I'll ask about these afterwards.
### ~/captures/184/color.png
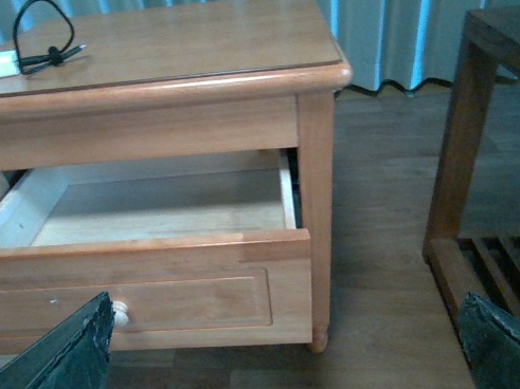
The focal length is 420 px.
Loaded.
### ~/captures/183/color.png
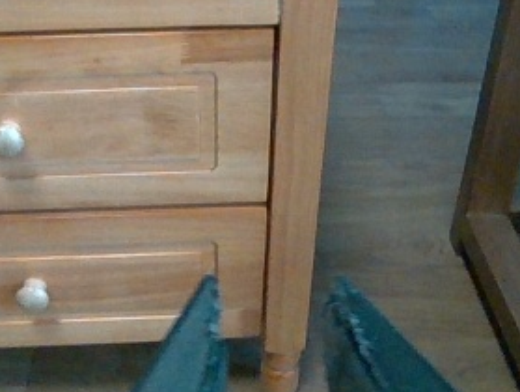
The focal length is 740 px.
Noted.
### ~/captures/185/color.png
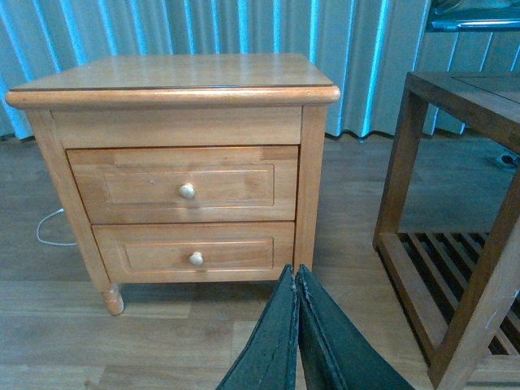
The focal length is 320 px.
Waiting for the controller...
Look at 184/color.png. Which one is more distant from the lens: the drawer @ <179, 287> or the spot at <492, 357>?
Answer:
I'd go with the drawer @ <179, 287>.
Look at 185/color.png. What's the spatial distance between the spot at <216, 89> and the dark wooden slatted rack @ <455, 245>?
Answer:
My estimate is 74 centimeters.
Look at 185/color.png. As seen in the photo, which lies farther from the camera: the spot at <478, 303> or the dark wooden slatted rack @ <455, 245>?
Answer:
That would be the dark wooden slatted rack @ <455, 245>.
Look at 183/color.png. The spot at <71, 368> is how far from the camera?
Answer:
It's roughly 76 centimeters from the lens.
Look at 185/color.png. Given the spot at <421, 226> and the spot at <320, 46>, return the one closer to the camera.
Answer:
The spot at <421, 226>, by the look of it.
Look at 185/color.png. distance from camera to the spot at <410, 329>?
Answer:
The depth is 69 centimeters.
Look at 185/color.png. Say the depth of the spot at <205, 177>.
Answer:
I'd say 54 centimeters.
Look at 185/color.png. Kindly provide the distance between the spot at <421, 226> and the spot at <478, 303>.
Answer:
They're about 62 centimeters apart.
